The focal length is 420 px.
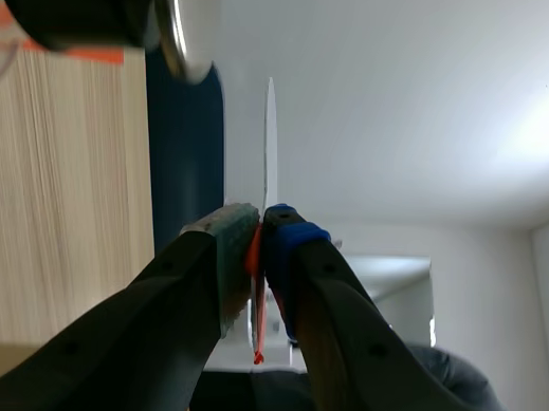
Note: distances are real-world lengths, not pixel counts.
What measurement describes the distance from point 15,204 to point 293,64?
1.139 metres

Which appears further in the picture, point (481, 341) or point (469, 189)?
point (481, 341)

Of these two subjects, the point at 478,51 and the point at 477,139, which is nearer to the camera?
the point at 478,51

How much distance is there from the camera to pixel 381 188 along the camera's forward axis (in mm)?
2134

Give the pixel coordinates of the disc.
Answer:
(269, 138)

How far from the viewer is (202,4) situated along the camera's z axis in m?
0.101

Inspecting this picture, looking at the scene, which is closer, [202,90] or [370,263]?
[202,90]

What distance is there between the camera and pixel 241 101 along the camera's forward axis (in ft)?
4.963

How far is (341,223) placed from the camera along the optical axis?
2.662 meters

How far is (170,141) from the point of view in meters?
0.545

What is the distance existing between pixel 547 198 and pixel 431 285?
823 mm

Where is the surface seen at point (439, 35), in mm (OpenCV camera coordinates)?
(465, -481, 1137)

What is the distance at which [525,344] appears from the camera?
231.0 cm

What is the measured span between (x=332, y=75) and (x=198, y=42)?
1309 mm

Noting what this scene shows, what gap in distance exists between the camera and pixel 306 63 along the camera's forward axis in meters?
1.288

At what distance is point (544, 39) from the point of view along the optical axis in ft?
3.658

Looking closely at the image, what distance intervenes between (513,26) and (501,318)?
6.168ft

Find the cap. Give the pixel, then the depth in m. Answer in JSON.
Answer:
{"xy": [183, 18], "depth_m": 0.089}

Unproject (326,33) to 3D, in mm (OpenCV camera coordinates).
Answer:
(146, -485, 1158)
